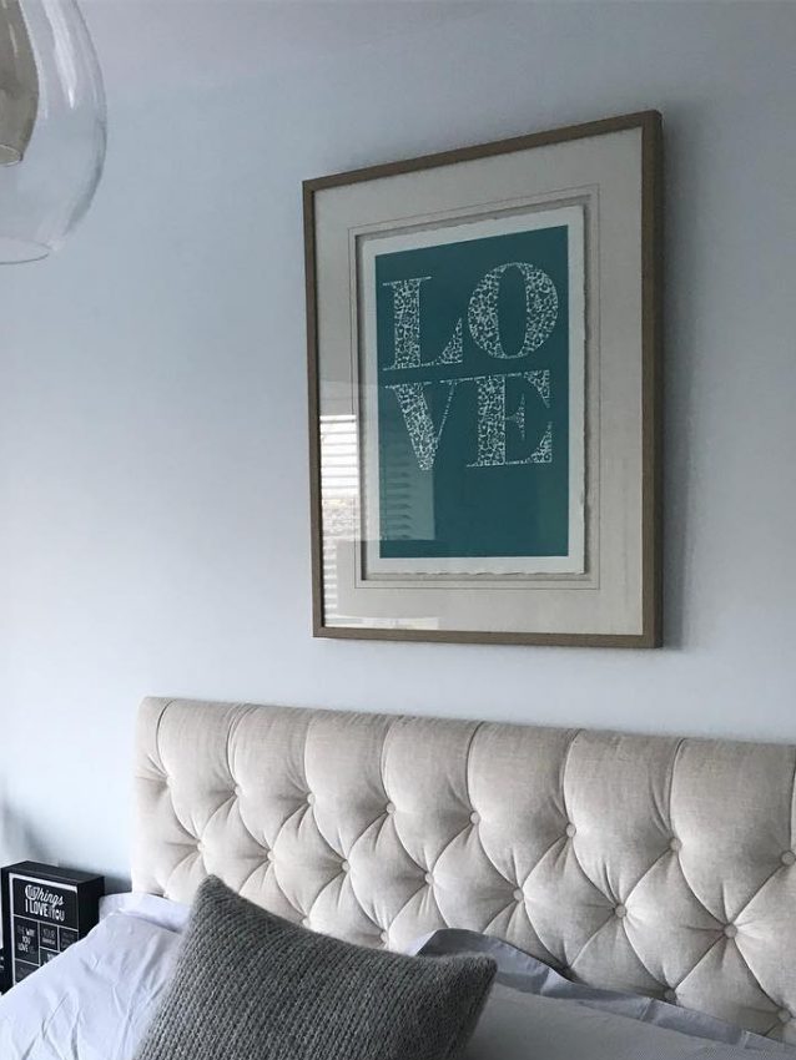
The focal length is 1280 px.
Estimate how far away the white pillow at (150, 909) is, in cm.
244.7
